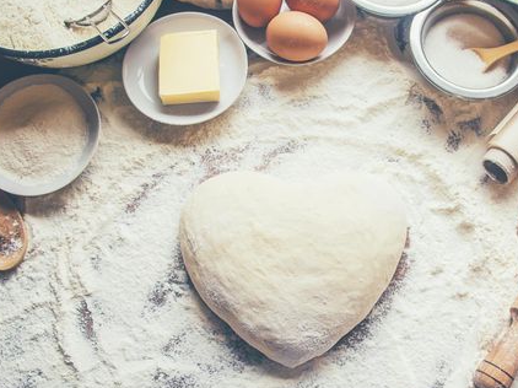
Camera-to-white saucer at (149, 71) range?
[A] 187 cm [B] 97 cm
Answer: [B] 97 cm
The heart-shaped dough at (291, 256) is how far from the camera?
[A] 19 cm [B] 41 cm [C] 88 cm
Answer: [C] 88 cm
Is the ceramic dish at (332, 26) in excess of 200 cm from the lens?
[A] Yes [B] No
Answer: [B] No
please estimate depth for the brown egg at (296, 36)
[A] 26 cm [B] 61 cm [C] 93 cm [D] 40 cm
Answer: [C] 93 cm
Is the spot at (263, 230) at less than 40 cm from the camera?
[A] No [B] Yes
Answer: [A] No
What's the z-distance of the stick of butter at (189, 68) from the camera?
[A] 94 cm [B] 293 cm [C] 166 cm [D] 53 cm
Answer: [A] 94 cm
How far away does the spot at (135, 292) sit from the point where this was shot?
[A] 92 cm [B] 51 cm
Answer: [A] 92 cm
